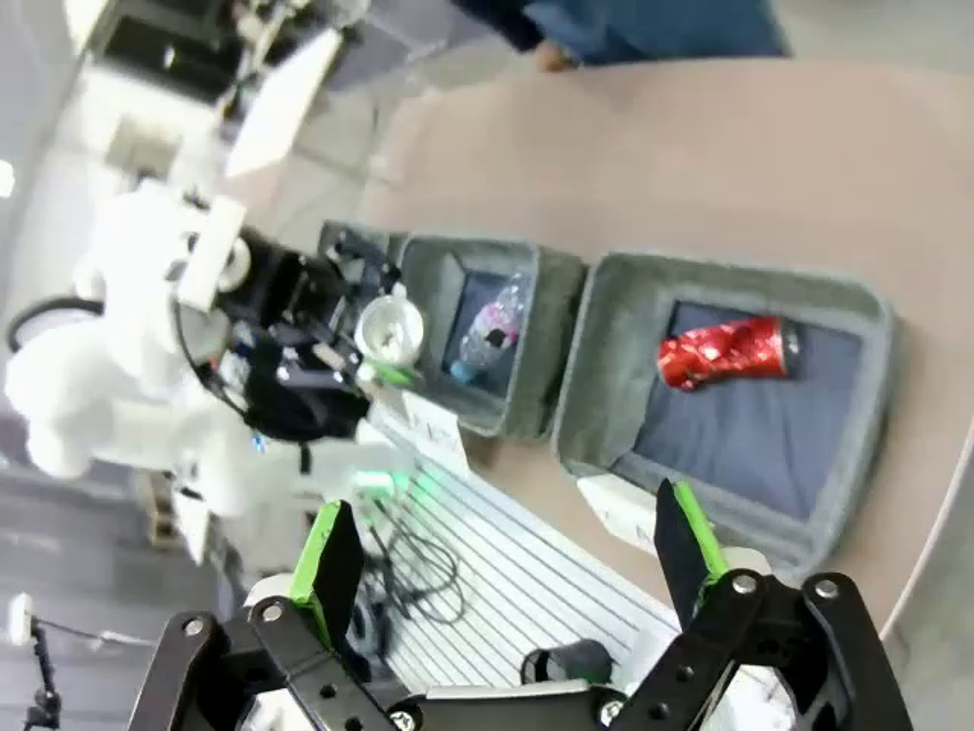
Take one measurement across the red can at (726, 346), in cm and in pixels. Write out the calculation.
Actual span ≈ 4.6 cm
Opposite edges: (723, 324), (731, 376)
Span in the image = √((731 − 723)² + (376 − 324)²) = 53 px
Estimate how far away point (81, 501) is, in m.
3.792
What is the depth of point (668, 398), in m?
0.544
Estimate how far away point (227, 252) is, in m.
0.349
